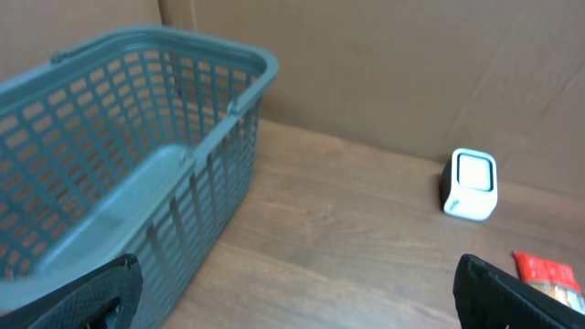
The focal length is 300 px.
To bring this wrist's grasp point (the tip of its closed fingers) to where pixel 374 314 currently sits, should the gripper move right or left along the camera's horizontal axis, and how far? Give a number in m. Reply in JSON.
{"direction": "right", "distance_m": 0.128}

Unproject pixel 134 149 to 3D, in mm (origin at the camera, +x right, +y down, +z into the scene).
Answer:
(-324, -33, 600)

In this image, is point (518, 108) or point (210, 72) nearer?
point (210, 72)

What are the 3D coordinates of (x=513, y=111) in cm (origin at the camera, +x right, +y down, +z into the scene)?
(45.3, -11.1, 60.8)

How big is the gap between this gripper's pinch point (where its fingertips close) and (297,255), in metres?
0.45

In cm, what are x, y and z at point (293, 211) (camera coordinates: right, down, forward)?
(-0.1, 9.2, 59.7)

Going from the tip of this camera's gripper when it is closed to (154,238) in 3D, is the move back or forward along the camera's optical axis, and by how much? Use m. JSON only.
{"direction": "forward", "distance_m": 0.186}

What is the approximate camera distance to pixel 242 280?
19.32 inches

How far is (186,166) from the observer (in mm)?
287

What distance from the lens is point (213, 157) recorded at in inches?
13.34

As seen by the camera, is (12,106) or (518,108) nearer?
(12,106)

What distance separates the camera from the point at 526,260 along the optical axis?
531mm

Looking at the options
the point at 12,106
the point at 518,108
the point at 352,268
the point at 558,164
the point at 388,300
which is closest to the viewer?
the point at 12,106

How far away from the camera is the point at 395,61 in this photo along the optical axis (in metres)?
0.62

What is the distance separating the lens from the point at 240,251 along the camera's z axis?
52.6 centimetres

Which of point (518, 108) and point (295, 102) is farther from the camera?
point (295, 102)

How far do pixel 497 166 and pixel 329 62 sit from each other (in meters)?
0.47

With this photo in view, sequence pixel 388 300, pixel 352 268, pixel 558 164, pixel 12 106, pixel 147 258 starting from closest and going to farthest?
pixel 147 258, pixel 12 106, pixel 388 300, pixel 352 268, pixel 558 164

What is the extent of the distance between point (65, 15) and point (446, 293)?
0.73 meters

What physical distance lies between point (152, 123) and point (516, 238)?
784 millimetres

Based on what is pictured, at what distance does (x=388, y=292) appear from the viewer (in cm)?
49.4

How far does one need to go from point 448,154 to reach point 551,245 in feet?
0.88

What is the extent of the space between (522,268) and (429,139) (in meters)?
0.32

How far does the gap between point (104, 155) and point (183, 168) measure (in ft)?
1.10

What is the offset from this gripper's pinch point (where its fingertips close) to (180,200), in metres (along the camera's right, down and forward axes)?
(-0.115, 0.002, 0.208)

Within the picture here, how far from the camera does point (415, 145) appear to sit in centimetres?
73.9

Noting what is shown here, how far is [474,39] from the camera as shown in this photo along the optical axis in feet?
1.79
